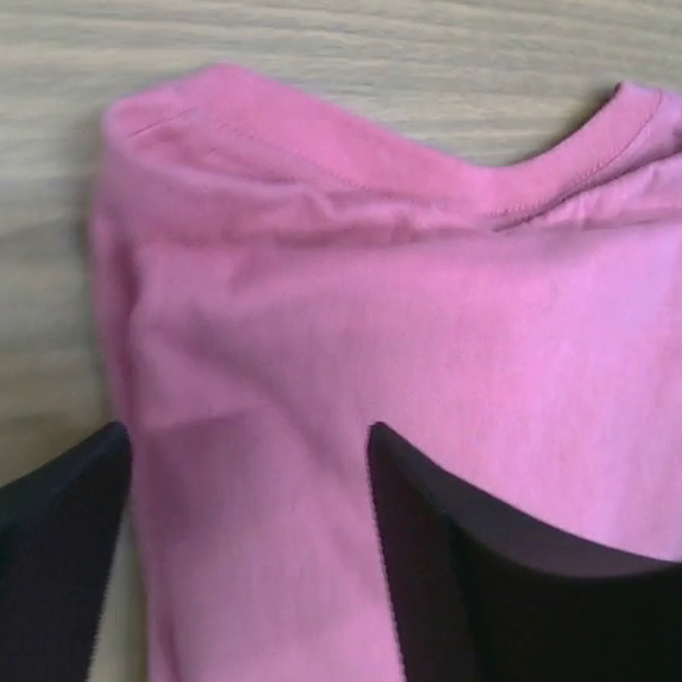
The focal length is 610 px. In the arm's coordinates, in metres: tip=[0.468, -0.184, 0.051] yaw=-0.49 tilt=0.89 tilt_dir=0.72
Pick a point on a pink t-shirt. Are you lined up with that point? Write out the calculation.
Pink t-shirt: at (316, 276)
Spot straight below the gripper: (209, 411)
Offset right in the image ≈ 0.033 m
Offset up in the image ≈ 0.039 m
Image right, in the arm's axes = (cos(yaw), sin(yaw)) = (cos(-0.49), sin(-0.49)) = (0.882, -0.471)
Image up, in the arm's axes = (-sin(yaw), cos(yaw)) = (0.471, 0.882)
Move = offset right * image right + offset up * image up = 0.033 * (0.882, -0.471) + 0.039 * (0.471, 0.882) = (0.047, 0.019) m
New position = tip + move = (0.468, -0.184) + (0.047, 0.019) = (0.515, -0.165) m
Distance to move = sqrt(0.047^2 + 0.019^2) = 0.051 m
Lined up (within 0.02 m)? 0.051 >= 0.02, so no
